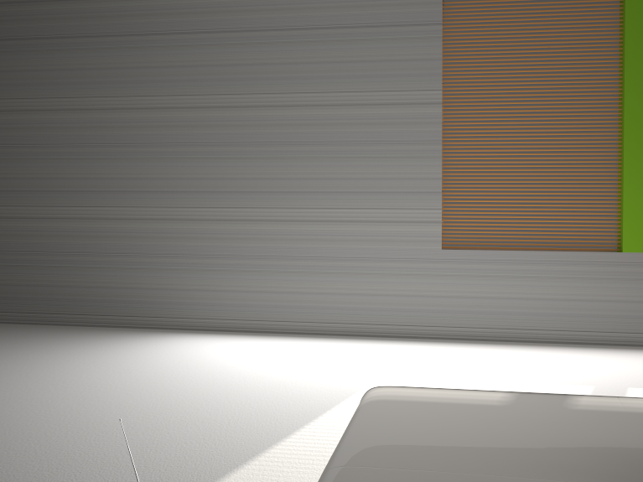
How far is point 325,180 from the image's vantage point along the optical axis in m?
5.56

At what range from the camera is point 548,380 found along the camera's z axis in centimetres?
436

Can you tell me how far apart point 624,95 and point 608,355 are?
5.93 feet

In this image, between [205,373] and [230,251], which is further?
[230,251]

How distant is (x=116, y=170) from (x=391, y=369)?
2.76 m

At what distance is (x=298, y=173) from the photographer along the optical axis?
5.60m

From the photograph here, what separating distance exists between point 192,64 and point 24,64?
1.42 m

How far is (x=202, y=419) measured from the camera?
3735 mm

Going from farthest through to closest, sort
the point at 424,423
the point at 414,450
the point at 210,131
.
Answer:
the point at 210,131, the point at 424,423, the point at 414,450

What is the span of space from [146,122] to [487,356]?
3127 mm

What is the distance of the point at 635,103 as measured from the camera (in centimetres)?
505

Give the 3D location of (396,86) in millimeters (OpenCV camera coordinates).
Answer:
(556, -1136, 5388)

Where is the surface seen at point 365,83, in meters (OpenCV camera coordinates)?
(0.32, -1.17, 5.44)

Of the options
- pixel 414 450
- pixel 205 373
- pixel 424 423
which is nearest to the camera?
pixel 414 450

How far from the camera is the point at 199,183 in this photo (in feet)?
18.9

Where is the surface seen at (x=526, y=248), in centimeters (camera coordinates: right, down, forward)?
(150, 5, 536)

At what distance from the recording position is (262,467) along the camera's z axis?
312 cm

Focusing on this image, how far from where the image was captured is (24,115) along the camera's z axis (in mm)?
6034

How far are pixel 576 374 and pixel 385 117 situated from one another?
2.24 m

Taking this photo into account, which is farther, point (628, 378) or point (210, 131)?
point (210, 131)

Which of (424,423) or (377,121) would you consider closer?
(424,423)

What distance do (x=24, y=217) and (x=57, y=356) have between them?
155cm

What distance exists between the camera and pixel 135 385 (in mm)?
4362
